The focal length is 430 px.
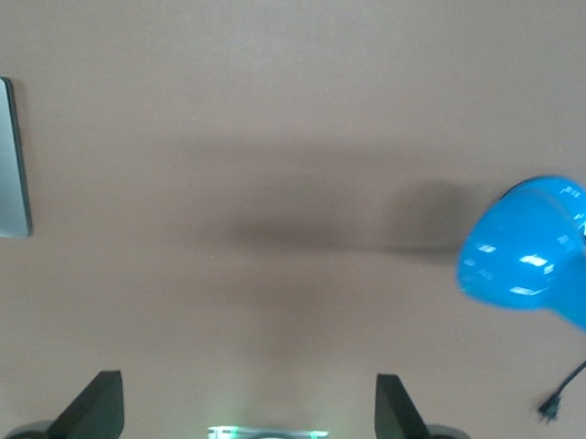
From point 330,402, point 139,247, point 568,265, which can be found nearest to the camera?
point 568,265

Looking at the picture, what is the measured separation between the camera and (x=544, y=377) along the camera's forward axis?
0.68 m

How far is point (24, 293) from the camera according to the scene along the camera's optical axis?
2.042 feet

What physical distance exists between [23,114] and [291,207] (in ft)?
1.19

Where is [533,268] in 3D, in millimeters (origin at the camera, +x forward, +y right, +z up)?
(340, 189, -39)

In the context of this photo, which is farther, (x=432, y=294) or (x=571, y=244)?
(x=432, y=294)

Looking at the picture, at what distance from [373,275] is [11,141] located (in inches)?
20.25

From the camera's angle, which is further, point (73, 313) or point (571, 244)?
point (73, 313)

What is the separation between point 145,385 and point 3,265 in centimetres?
28.1

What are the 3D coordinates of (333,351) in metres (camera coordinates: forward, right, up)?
(0.659, 0.062, -0.204)

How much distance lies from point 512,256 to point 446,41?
0.965 ft

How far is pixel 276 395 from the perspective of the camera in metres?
0.69

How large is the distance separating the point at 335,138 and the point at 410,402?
456 millimetres

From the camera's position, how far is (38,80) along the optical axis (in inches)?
20.65

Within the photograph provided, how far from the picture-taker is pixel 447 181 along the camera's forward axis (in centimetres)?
57.1

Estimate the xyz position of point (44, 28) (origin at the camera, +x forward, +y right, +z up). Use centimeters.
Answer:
(50.6, -29.7, 22.9)

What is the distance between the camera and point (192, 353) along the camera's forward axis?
2.159ft

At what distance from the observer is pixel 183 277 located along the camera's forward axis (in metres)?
0.61

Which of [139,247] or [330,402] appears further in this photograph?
[330,402]

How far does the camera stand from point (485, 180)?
0.57m

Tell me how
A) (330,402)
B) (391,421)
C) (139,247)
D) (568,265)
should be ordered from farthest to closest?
1. (330,402)
2. (139,247)
3. (568,265)
4. (391,421)

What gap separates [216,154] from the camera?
1.829 feet

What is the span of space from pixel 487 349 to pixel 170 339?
487mm
